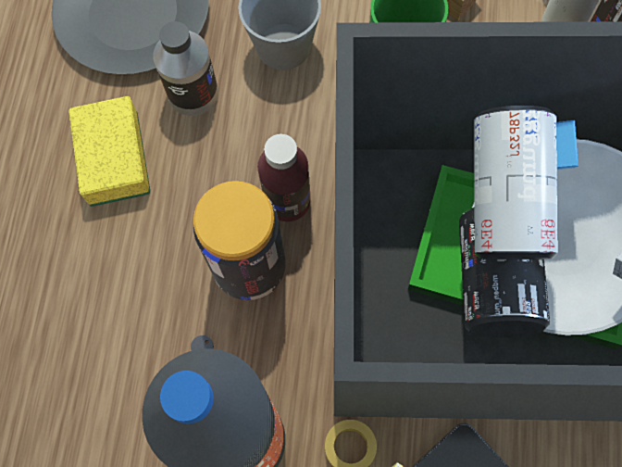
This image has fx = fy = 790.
Question: The spot at pixel [280, 168]: less than 1 m from camera? (yes/no)
Answer: Yes

Question: Now find how far the spot at pixel [428, 115] is from the bottle at [285, 177]. I need it in metres.
Answer: 0.160 m

Question: How far does the spot at pixel [171, 158] sit from the spot at pixel [566, 448]? I need it in metres.
Answer: 0.504 m

